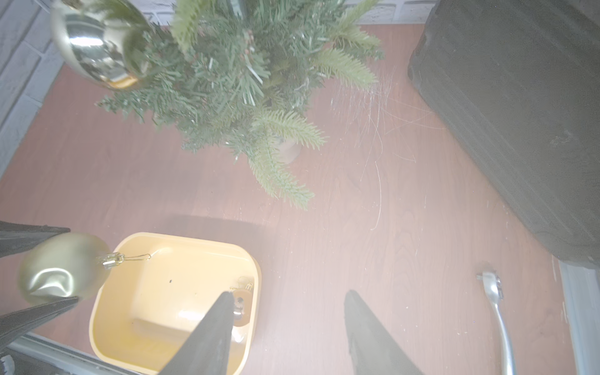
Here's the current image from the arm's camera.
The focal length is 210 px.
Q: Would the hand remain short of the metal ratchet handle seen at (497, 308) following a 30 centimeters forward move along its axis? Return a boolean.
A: False
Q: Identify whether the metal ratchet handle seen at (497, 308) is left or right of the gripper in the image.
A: Right.
